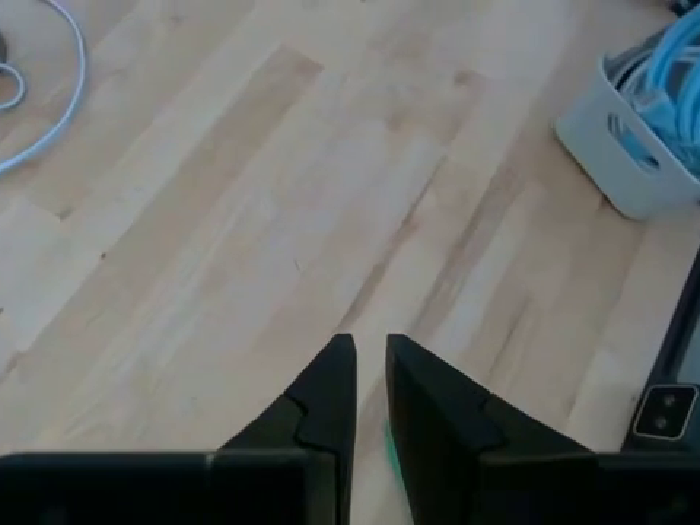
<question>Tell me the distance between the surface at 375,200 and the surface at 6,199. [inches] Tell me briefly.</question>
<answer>Roughly 12.1 inches.</answer>
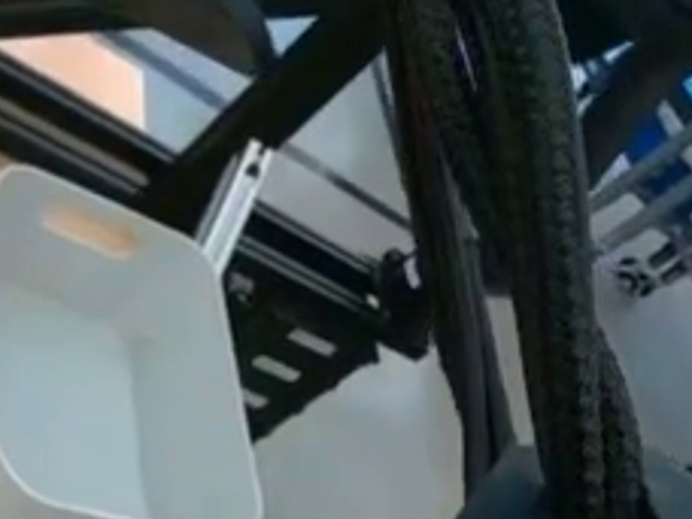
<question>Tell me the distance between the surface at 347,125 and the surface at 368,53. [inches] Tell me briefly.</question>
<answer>Roughly 113.2 inches.</answer>
